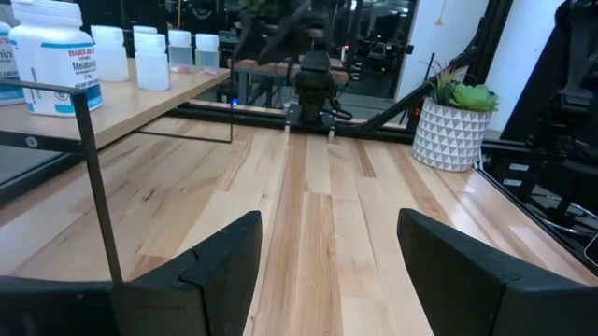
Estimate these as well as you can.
Q: I'd like the distance from the camera to pixel (562, 145). (in centimeters) No need to be exact. Spell it out.
A: seventy-one centimetres
Q: Give the depth of pixel (457, 301) relative to the camera. (in centimeters) No need to be exact. Spell it out.
A: seven centimetres
Q: Find the depth of pixel (172, 19). (in centimeters) No need to be exact. Spell it out.
A: three hundred forty-nine centimetres
Q: From the camera's point of view, how much farther is pixel (498, 72) than pixel (351, 269) in centimeters? No need to be exact. Spell it out.
A: two hundred ninety-six centimetres
Q: Compute the depth of pixel (469, 297) in camera coordinates. (in centimeters) No need to be exact. Spell it out.
A: seven centimetres
Q: does pixel (94, 170) exceed 10 centimetres in distance from the camera
Return a boolean.
A: true
Q: Please give distance of pixel (562, 145) from pixel (469, 297). (in centimeters) No need to be exact. Spell it out.
A: eighty-seven centimetres
